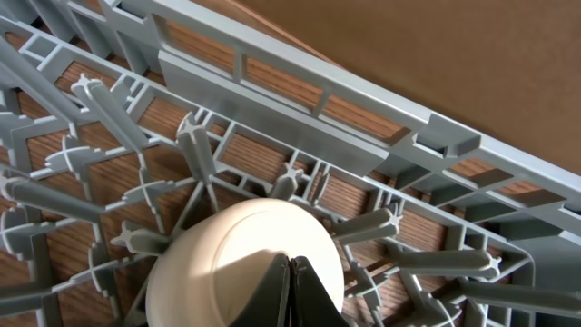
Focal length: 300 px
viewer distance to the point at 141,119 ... 22.7 cm.
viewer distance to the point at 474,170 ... 18.0 cm.
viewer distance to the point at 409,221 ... 23.8 cm.
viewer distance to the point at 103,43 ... 21.5 cm.
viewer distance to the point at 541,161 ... 15.5 cm.
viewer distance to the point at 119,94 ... 20.2 cm.
